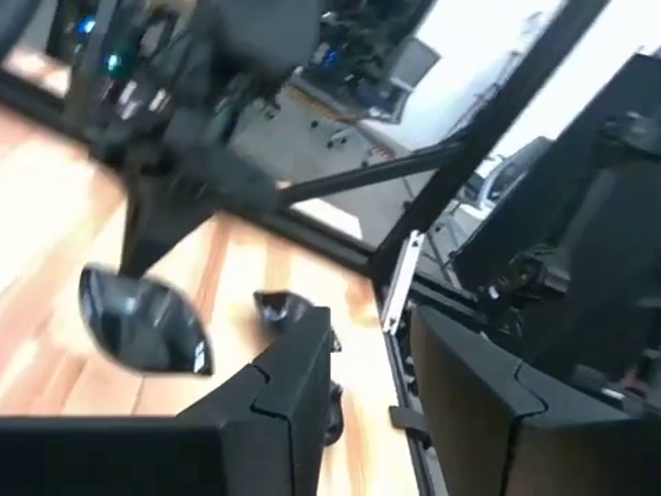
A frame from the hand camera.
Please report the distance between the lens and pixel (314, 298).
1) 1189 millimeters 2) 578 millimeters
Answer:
2
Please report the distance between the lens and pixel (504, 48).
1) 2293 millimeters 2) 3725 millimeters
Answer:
2
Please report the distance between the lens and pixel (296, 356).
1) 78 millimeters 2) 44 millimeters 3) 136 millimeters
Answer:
1
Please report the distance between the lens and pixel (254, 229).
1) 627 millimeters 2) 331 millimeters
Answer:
1
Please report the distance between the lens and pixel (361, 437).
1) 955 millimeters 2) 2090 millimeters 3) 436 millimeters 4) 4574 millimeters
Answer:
3
